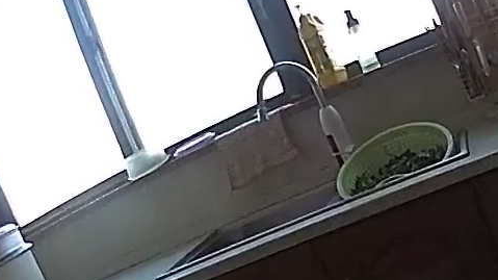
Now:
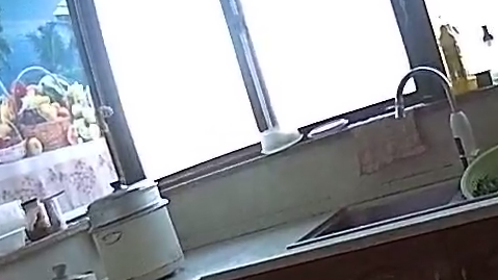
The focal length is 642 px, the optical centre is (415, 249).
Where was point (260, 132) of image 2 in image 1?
[125, 158]
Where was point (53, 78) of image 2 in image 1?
out of view
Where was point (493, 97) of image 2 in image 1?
[364, 86]
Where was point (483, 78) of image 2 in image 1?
[353, 68]
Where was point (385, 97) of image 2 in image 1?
[249, 103]
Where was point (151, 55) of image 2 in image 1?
[8, 91]
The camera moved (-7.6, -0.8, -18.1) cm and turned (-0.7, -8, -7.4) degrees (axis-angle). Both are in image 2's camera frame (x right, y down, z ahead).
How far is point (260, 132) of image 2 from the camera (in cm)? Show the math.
In image 1: (125, 158)
Lens distortion: too large to triangulate
Depth by eye ≈ 240.0 cm
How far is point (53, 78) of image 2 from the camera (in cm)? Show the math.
In image 1: out of view, so can't triangulate
Depth by eye ≈ 219.5 cm
